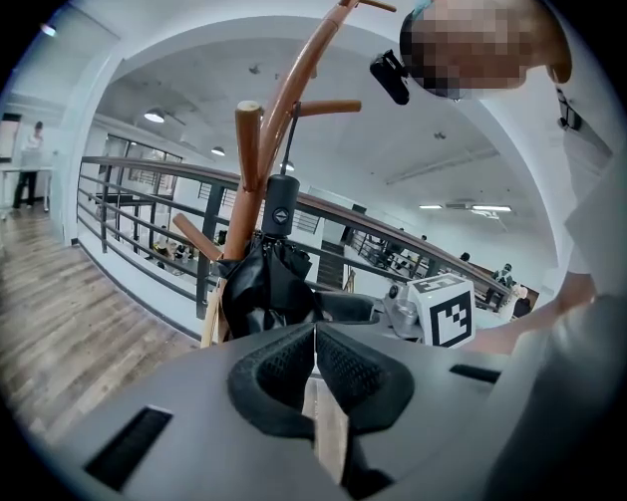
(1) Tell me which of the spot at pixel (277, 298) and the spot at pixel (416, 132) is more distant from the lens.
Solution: the spot at pixel (416, 132)
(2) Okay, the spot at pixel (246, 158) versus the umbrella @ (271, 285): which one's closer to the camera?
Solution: the spot at pixel (246, 158)
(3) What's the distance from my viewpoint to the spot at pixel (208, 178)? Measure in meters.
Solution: 0.632 meters
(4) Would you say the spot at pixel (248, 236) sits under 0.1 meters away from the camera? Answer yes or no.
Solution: no
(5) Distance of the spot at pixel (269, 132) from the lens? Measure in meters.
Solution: 0.141 meters
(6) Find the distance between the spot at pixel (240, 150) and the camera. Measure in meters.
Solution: 0.105 meters
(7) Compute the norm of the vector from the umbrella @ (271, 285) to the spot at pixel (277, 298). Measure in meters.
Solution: 0.016 meters
